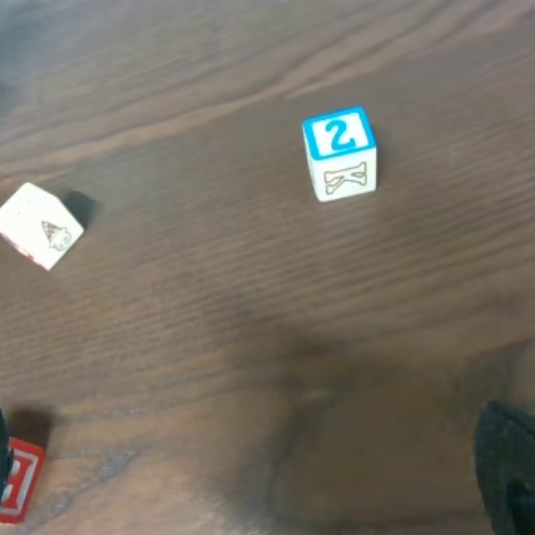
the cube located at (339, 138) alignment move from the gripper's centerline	Right 2 in, up 1 in
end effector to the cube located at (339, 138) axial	6 in
